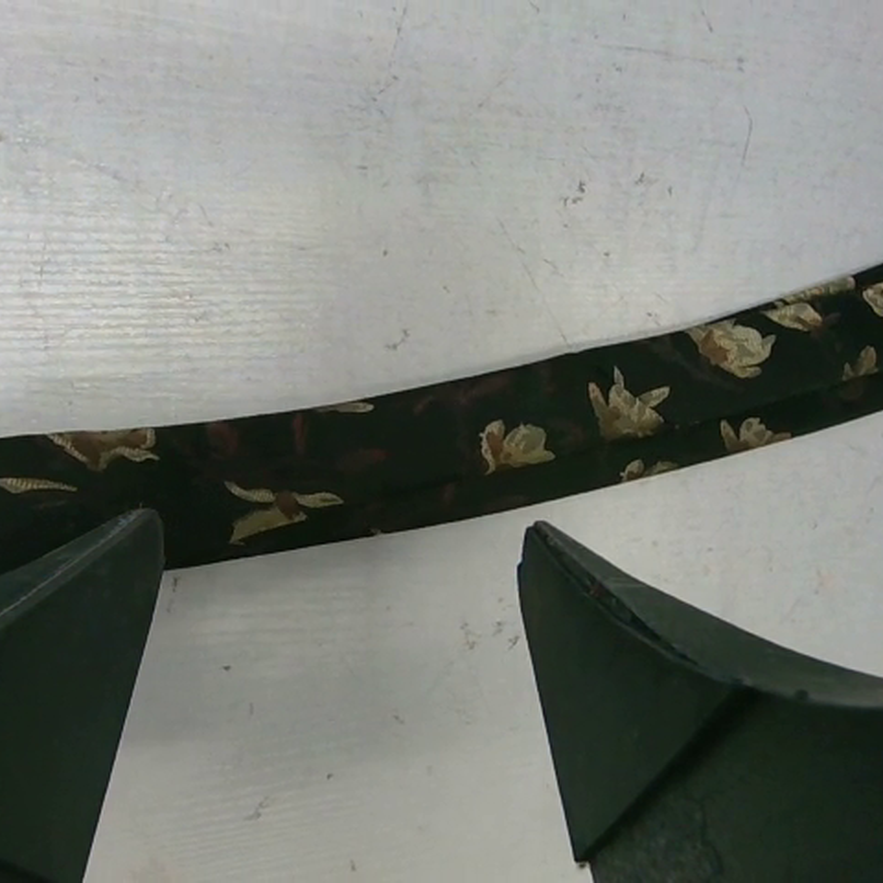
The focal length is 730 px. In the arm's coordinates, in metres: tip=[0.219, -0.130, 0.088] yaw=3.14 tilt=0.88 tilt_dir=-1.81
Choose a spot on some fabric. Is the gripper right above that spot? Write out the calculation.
Fabric: pixel (850, 348)
Where the gripper would land: (288, 501)
Error right in the picture ≈ 0.200 m
Error up in the picture ≈ 0.050 m
Picture right, in the arm's axes = (cos(yaw), sin(yaw)) = (cos(3.14), sin(3.14)) = (-1.000, 0.002)
Picture up, in the arm's axes = (-sin(yaw), cos(yaw)) = (-0.002, -1.000)
Move = error right × picture right + error up × picture up = 0.200 × (-1.000, 0.002) + 0.050 × (-0.002, -1.000) = (-0.200, -0.050) m
Target = tip + move = (0.219, -0.130) + (-0.200, -0.050) = (0.019, -0.180) m
Length of the move = √((-0.200)² + (-0.050)²) = 0.206 m
Lined up (within 0.02 m)? 0.206 ≥ 0.02, so no
